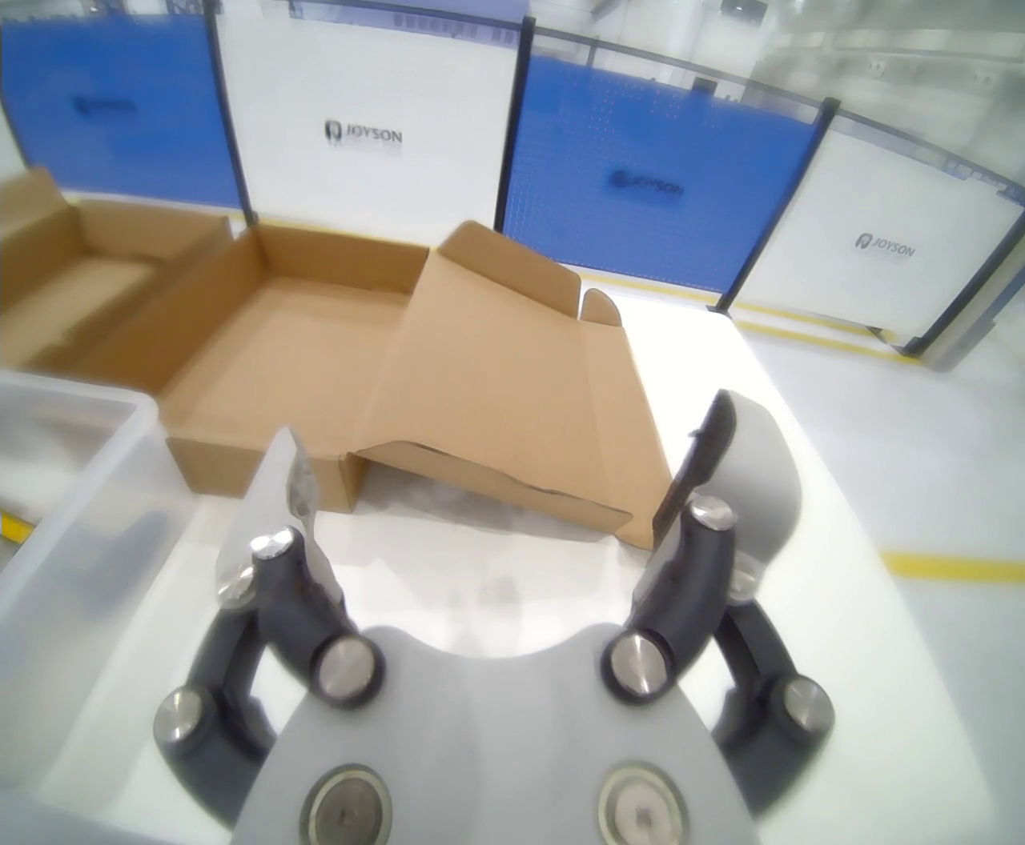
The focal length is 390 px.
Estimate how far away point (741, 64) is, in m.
1.680
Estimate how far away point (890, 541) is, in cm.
144.3
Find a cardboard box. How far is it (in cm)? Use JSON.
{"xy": [464, 365], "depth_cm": 34.6}
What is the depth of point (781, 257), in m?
2.325
